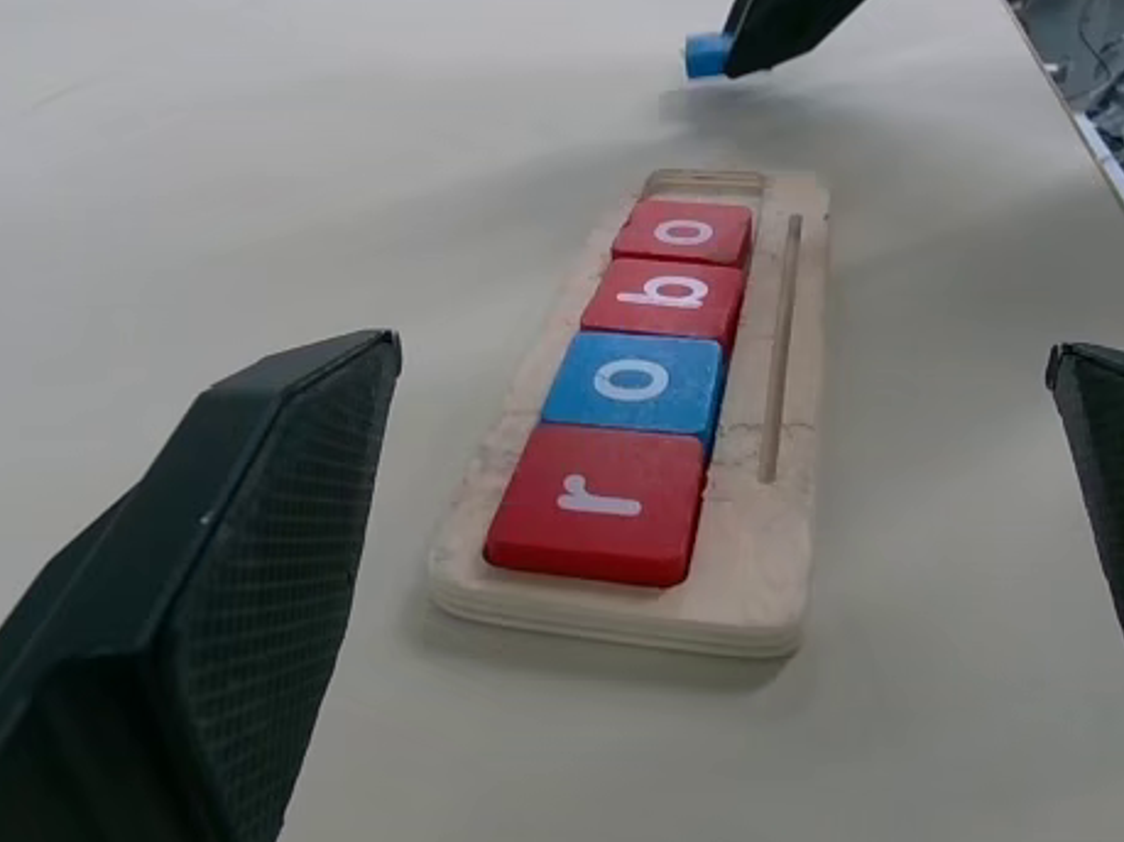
Can you measure the red tile at pixel (601, 502) to the blue tile at pixel (618, 380), in cm? -> 3.1 cm.
Distance of the blue tile at pixel (618, 380) from the lens, in cm? -> 17.2 cm.
Before I do anything, I need to know how wide the red tile at pixel (601, 502) is. Give it in cm. -> 2.9 cm.
